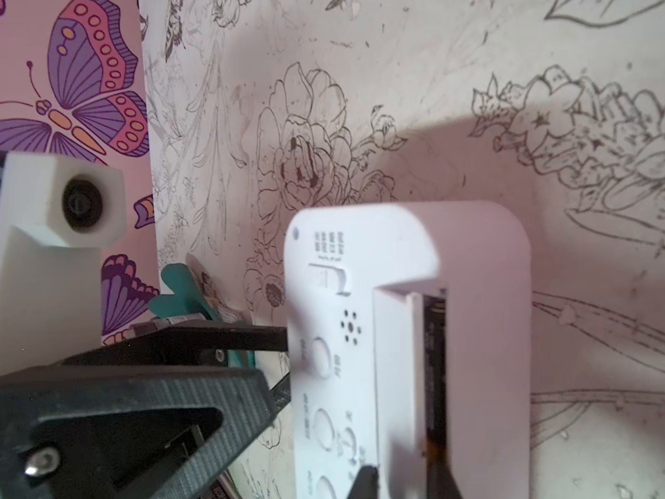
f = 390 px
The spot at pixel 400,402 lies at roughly 3.8 in from the camera.
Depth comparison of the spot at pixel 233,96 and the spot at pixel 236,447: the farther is the spot at pixel 233,96.
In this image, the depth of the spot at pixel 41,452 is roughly 4.7 in.
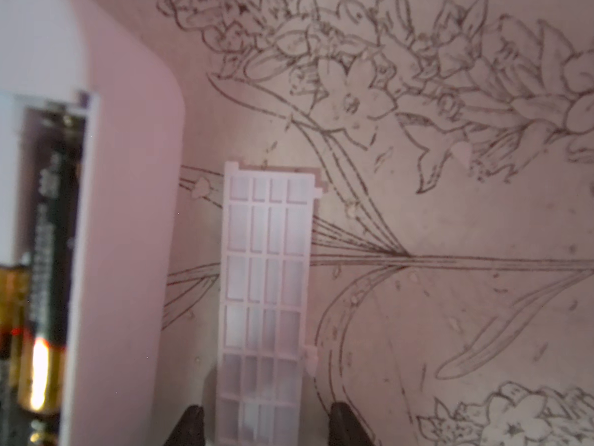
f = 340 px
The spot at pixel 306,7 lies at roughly 3.5 in from the camera.
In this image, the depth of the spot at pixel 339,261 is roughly 3.7 in.
